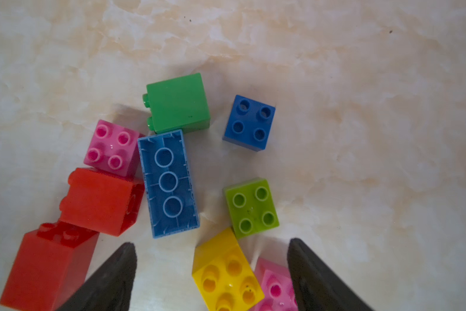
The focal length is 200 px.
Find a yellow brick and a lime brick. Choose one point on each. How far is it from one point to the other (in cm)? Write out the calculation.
Yellow brick: at (228, 284), depth ≈ 11.7 cm
Lime brick: at (249, 197), depth ≈ 14.2 cm
Gap in the image plane ≈ 4.5 cm
Depth gap = 14.2 - 11.7 = 2.5 cm
Straight-line distance = sqrt(gap in the image plane^2 + depth gap^2) = sqrt(4.5^2 + 2.5^2) = 5.1 cm
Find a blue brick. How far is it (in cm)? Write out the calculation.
Pixel: (174, 217)
Edges: (145, 188), (190, 179)
Apparent span = sqrt((190 - 145)^2 + (188 - 179)^2) = 46 px
Actual span ≈ 3.1 cm
Depth = focal length * actual span / apparent span = 200 * 3.1 / 46 = 13.5 cm
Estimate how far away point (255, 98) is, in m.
0.172
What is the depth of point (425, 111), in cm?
17.6
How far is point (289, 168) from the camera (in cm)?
16.5
